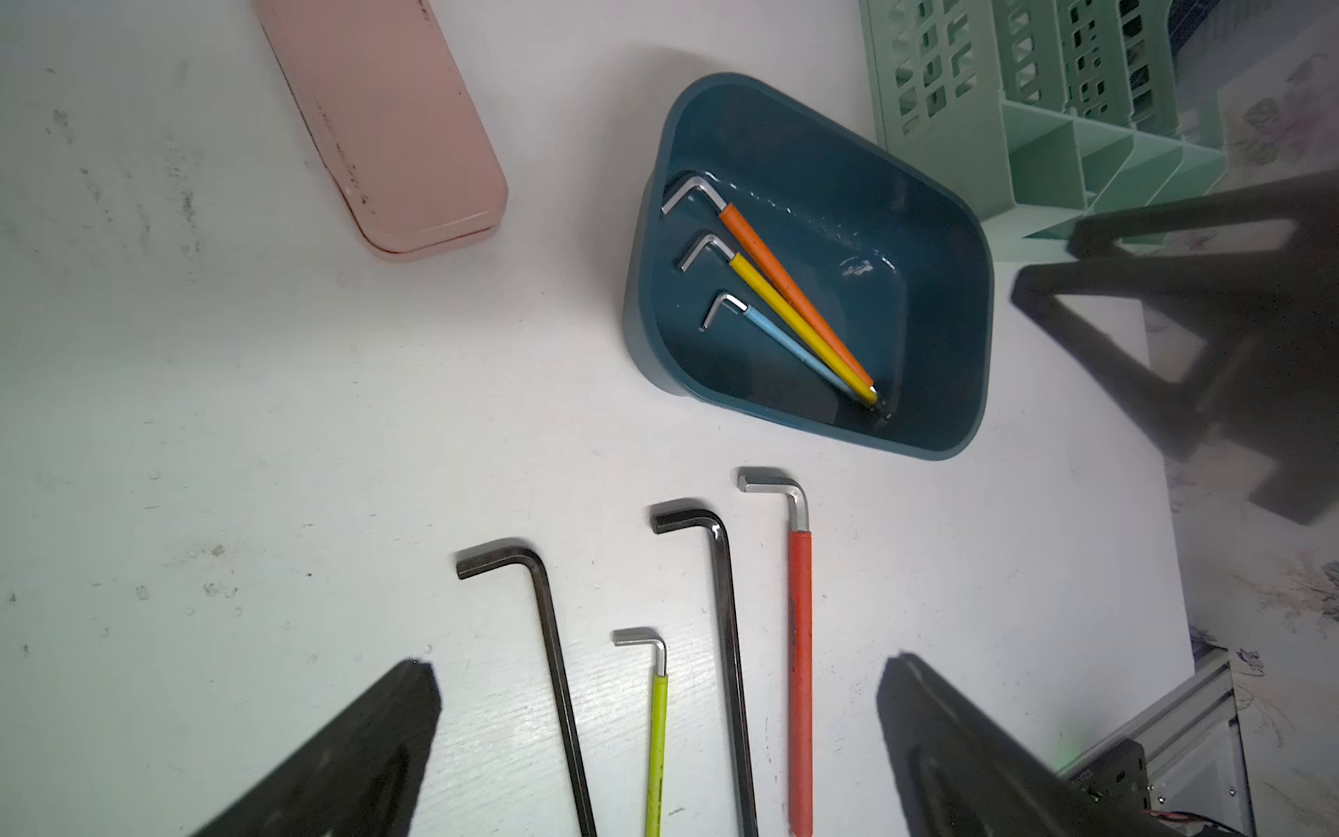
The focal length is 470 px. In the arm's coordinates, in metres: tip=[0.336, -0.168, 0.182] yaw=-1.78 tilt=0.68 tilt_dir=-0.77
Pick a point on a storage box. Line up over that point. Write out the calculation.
Storage box: pixel (941, 303)
Where the gripper would land: (535, 543)
Gap right in the picture ≈ 0.278 m
Gap up in the picture ≈ 0.146 m
Picture right, in the arm's axes = (cos(yaw), sin(yaw)) = (cos(-1.78), sin(-1.78)) = (-0.208, -0.978)
Picture up, in the arm's axes = (-sin(yaw), cos(yaw)) = (0.978, -0.208)
Move = gap right * picture right + gap up * picture up = 0.278 * (-0.208, -0.978) + 0.146 * (0.978, -0.208) = (0.085, -0.302) m
New position = tip + move = (0.336, -0.168) + (0.085, -0.302) = (0.421, -0.470) m
Distance to move = sqrt(0.085^2 + (-0.302)^2) = 0.314 m
Already lined up (within 0.02 m)? 0.314 >= 0.02, so no
